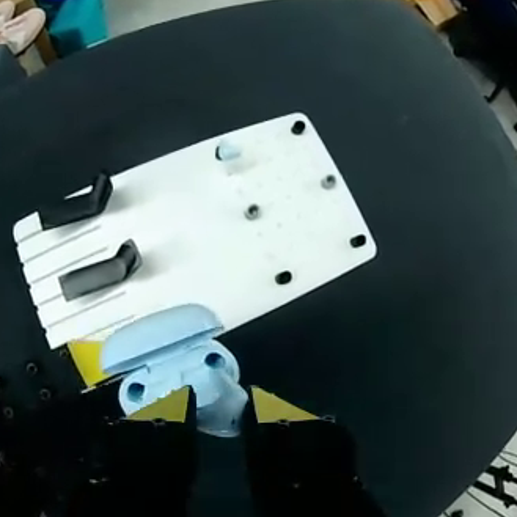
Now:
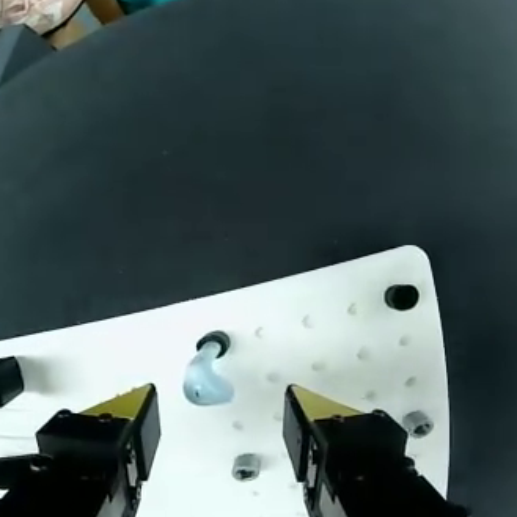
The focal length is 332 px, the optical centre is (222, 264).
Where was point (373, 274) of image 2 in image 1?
[284, 123]
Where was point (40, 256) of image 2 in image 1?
[108, 142]
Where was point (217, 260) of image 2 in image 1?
[213, 128]
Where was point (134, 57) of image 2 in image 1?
[149, 50]
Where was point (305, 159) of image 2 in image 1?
[244, 88]
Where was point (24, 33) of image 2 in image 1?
[4, 52]
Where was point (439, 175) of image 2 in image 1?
[306, 90]
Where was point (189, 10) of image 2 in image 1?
[174, 28]
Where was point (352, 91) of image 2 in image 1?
[260, 62]
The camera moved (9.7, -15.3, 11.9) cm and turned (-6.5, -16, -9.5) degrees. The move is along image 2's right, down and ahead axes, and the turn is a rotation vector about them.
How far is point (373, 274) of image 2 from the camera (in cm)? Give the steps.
Match in image 1: (284, 123)
Lens distortion: too large to triangulate
Depth ≈ 12.9 cm
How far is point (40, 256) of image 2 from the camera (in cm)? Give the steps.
Match in image 1: (108, 142)
Lens distortion: too large to triangulate
Depth ≈ 16.5 cm
